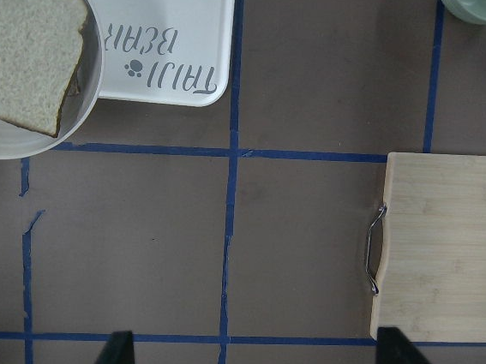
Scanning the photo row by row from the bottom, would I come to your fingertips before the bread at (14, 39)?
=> Yes.
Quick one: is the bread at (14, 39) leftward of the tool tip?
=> Yes.
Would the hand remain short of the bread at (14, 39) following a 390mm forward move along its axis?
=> No.
